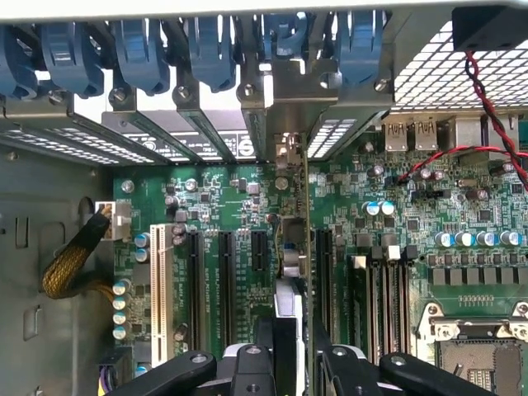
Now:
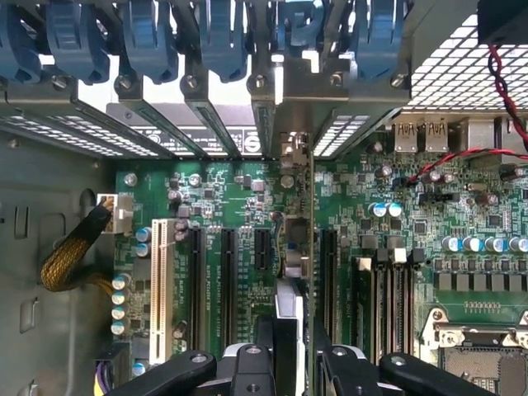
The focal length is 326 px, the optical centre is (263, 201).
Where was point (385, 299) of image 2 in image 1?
[381, 295]
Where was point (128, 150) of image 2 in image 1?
[124, 158]
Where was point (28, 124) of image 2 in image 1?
[26, 136]
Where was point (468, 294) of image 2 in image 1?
[461, 288]
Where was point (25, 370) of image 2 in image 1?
[29, 376]
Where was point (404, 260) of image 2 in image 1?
[398, 257]
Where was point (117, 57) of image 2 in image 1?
[111, 71]
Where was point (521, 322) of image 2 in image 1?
[514, 313]
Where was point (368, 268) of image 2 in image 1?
[363, 266]
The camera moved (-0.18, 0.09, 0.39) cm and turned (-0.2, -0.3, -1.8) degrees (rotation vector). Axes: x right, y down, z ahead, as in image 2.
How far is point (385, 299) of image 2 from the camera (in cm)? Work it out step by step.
Match in image 1: (381, 295)
Lens distortion: small
With the camera's turn undone = (381, 295) rotated by (0.2, 0.3, 1.8) degrees = (380, 298)
Shift in x = 380 − 385 = -5 px, too small to triangulate
Depth by eye ≈ 19.8 cm
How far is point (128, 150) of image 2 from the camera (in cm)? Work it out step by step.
Match in image 1: (124, 158)
Lens distortion: small
With the camera's turn undone = (124, 158) rotated by (0.2, 0.3, 1.8) degrees = (127, 153)
Shift in y = 153 − 150 = 3 px, too small to triangulate
Depth by eye ≈ 17.8 cm
